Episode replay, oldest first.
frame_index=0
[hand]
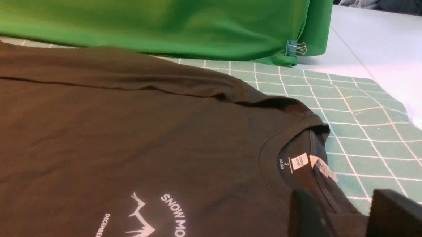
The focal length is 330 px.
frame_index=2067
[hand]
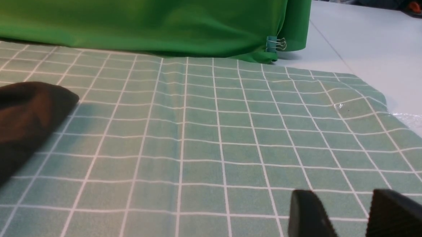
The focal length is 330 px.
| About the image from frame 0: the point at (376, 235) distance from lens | 4.1 inches |
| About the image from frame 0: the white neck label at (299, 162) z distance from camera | 16.5 inches |
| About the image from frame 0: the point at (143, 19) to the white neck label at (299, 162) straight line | 16.5 inches |
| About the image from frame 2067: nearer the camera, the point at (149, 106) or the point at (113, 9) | the point at (149, 106) |
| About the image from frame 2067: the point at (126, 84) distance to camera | 21.2 inches |
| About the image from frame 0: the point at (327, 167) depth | 15.1 inches |
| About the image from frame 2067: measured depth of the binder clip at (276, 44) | 26.3 inches |
